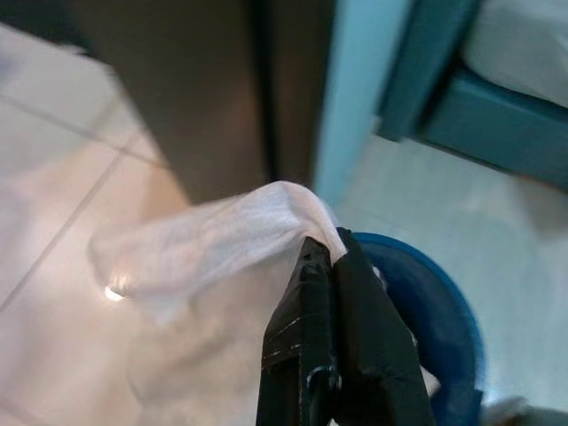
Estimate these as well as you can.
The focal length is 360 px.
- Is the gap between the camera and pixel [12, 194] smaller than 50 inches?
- Yes.
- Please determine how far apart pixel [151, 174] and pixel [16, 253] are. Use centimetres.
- Roughly 36.7 centimetres.
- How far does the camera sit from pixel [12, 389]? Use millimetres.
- Roughly 767 millimetres.
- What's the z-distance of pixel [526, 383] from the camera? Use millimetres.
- Roughly 706 millimetres.
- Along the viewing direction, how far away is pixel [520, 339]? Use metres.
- Roughly 0.753 metres.
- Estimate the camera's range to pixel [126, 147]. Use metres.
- Roughly 0.990 metres.
